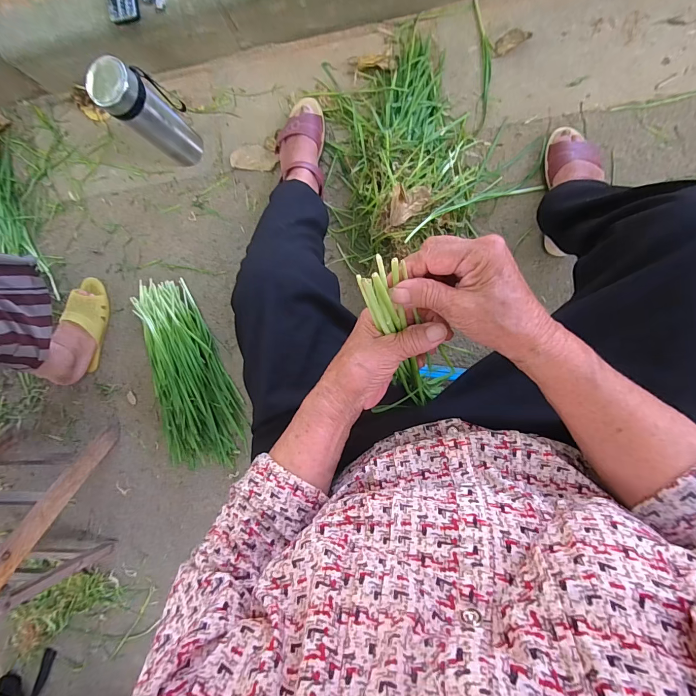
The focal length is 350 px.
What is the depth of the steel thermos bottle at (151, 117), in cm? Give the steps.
Edge pixels: (88, 68), (203, 152)
True span ≈ 29.8 cm
Span in pixels = √((203 − 88)² + (152 − 68)²) = 142 px
Depth = focal length × true span / span in pixels = 350 × 29.8 / 142 = 73.5 cm
